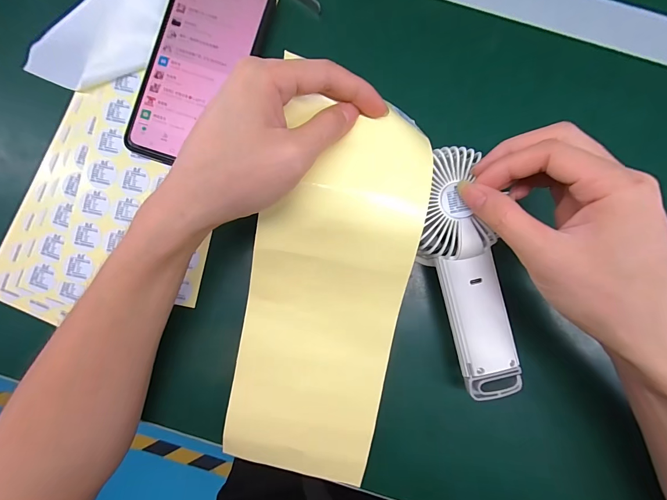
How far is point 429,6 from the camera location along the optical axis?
266 mm

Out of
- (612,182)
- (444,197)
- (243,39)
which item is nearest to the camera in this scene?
(612,182)

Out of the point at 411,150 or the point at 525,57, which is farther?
the point at 525,57

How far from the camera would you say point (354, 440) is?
245 mm

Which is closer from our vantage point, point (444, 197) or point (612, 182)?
point (612, 182)

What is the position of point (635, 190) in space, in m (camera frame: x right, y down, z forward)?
(0.142, -0.028, 0.156)

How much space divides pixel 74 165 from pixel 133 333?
15.8 centimetres

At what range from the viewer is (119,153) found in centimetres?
25.9

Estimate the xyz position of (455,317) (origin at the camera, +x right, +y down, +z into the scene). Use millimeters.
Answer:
(87, 48, 232)

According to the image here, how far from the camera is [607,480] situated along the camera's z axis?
253 millimetres

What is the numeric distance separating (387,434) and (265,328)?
0.401 feet

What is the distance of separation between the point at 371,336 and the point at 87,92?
30.1cm

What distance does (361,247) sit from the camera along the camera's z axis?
0.223 m

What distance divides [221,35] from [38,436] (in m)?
0.300

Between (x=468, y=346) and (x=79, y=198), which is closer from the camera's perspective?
(x=468, y=346)

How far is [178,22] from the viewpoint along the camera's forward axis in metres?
0.250

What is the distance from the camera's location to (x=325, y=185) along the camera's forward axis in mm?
211

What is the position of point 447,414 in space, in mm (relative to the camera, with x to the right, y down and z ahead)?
(91, 131, 260)

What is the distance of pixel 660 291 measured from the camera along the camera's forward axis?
0.519 feet

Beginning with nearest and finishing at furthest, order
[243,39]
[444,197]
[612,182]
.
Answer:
[612,182]
[444,197]
[243,39]

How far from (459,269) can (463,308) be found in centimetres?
2.7

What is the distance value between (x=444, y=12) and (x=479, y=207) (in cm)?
18.0

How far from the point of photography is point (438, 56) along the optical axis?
0.271 meters
